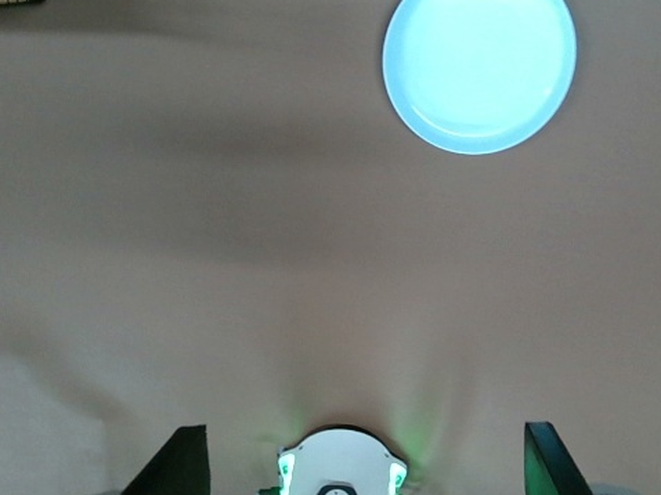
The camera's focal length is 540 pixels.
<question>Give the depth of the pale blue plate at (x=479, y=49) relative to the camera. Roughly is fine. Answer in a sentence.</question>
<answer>From the lens, the pale blue plate is about 52 centimetres away.</answer>
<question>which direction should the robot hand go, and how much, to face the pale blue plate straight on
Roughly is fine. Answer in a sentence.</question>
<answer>Aligning the claw with the pale blue plate in the tool frame takes 9 centimetres right and 20 centimetres up.</answer>
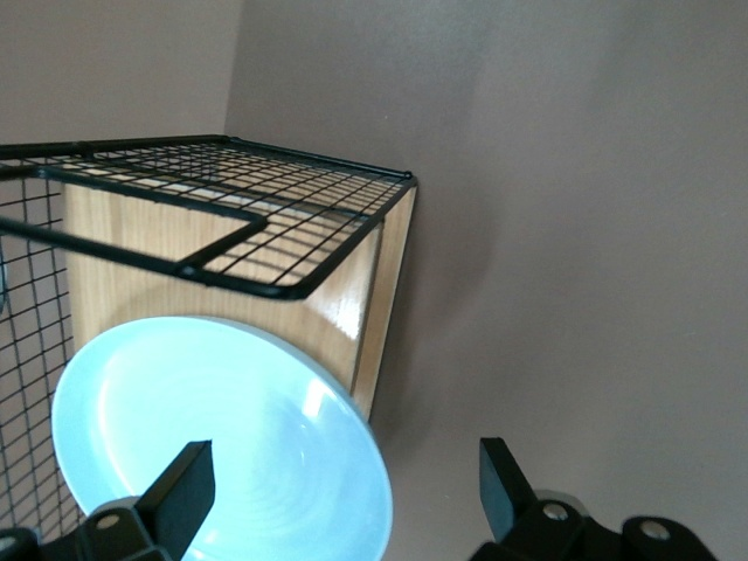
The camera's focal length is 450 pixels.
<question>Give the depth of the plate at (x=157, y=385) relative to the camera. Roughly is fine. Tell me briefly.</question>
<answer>From the lens, the plate is about 23 centimetres away.</answer>
